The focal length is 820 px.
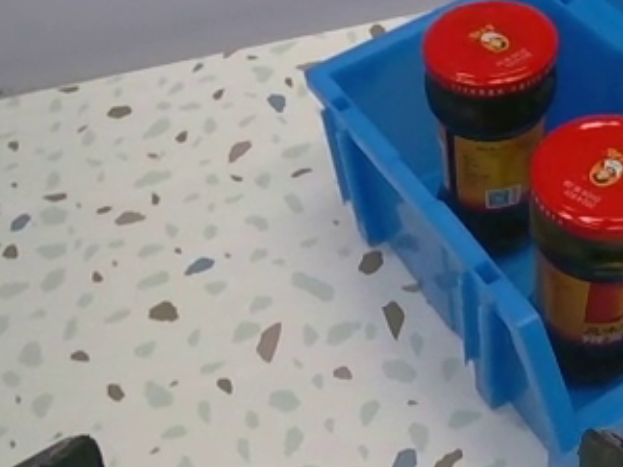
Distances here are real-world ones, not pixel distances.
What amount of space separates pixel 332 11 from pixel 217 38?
98 millimetres

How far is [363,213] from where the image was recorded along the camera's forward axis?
0.481 m

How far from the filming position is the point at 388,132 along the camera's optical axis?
48.8 centimetres

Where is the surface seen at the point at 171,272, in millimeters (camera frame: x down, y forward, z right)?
(25, 527, -88)

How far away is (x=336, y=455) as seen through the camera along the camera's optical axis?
42.1 cm

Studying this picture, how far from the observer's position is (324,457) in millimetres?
421

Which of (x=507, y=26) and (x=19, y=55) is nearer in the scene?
(x=507, y=26)

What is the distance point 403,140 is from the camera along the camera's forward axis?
1.630 feet

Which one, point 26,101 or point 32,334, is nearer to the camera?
point 32,334

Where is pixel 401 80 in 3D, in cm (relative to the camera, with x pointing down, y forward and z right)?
(-8.6, 46.9, 5.2)

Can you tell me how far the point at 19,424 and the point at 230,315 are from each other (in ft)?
0.442

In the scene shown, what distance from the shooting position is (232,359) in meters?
0.474

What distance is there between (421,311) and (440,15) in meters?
0.163

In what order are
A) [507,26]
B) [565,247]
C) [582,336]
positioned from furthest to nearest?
[507,26] > [582,336] > [565,247]

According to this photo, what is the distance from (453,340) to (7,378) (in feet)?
0.876

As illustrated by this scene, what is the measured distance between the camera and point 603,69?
17.08 inches

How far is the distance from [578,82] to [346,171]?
0.464ft

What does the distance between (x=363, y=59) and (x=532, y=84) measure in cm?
10.3

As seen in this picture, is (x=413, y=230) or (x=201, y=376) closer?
(x=413, y=230)

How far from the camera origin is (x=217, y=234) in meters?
0.540

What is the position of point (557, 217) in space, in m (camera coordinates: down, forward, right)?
(-0.006, 0.324, 0.100)

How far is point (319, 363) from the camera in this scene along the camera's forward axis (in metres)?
0.460

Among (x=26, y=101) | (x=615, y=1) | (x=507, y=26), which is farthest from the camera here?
(x=26, y=101)
